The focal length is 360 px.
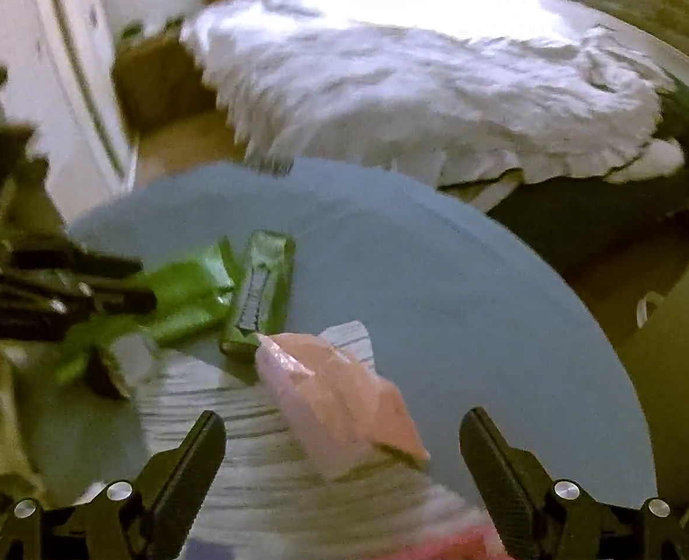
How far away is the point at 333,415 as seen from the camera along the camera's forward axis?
151 millimetres

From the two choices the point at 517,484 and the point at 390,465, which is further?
the point at 390,465

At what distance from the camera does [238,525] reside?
14.2 centimetres

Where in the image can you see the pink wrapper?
(337, 398)

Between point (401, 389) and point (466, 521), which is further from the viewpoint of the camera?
point (401, 389)

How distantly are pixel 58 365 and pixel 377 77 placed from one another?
664 mm

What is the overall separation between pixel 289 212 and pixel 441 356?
0.517 ft

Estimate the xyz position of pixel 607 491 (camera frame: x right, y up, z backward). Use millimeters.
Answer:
(145, -108, -134)

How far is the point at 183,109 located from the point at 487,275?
2067 mm

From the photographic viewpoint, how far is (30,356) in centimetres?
20.5

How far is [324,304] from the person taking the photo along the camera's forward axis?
0.222 m

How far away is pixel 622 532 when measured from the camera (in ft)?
0.159

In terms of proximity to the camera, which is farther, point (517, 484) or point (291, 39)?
point (291, 39)

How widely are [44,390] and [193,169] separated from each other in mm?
243

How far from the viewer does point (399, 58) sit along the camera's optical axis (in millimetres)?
945

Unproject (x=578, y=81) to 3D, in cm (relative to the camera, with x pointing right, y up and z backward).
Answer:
(78.9, 71.1, -92.0)

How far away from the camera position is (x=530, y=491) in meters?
0.067

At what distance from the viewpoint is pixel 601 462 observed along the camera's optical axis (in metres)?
0.145
